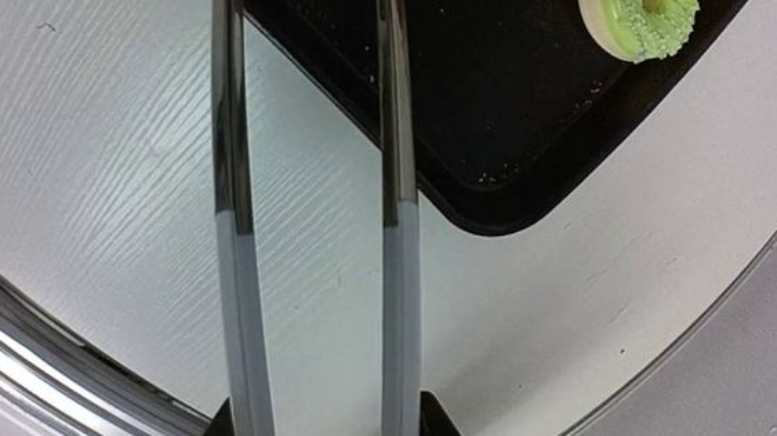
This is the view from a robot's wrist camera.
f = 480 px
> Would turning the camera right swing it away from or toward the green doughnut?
Toward
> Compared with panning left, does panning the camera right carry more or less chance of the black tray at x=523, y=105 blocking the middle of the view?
More
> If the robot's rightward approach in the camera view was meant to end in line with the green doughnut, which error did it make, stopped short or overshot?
Stopped short
